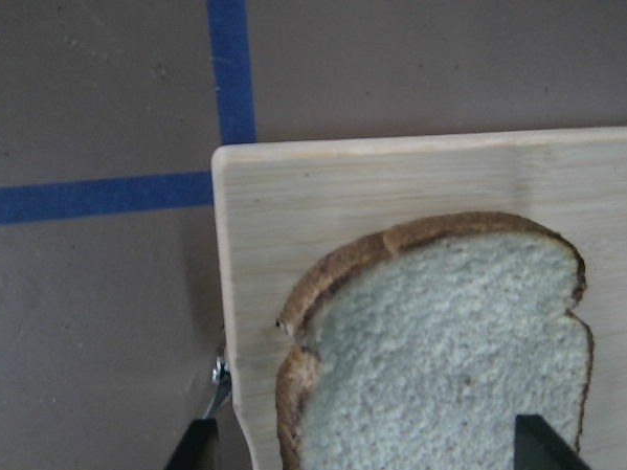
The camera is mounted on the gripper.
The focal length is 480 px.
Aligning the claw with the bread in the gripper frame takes 20 millimeters to the right and 37 millimeters up.
